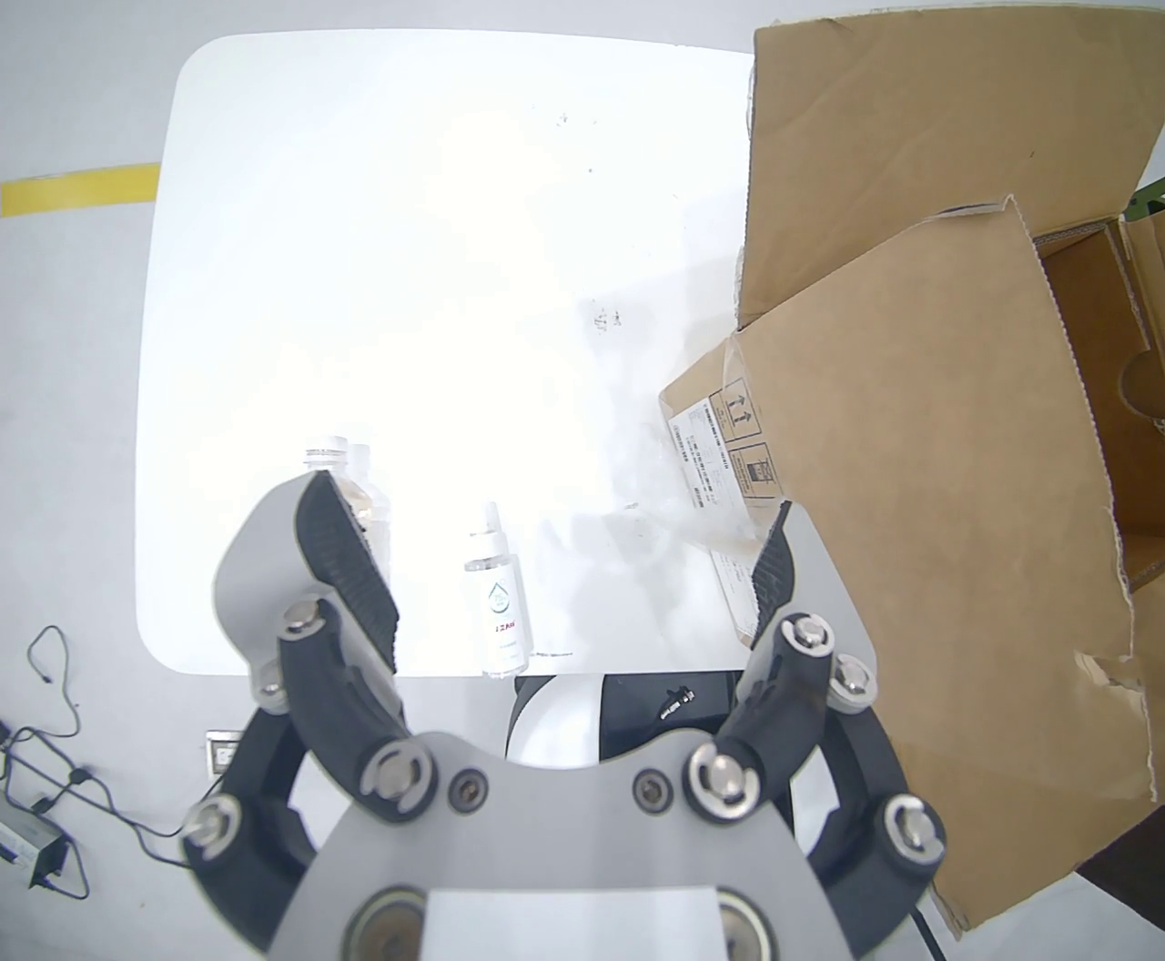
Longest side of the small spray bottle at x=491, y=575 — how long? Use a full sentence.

The physical length of the small spray bottle at x=491, y=575 comes to roughly 12.7 centimetres.

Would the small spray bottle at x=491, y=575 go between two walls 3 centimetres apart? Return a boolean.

false

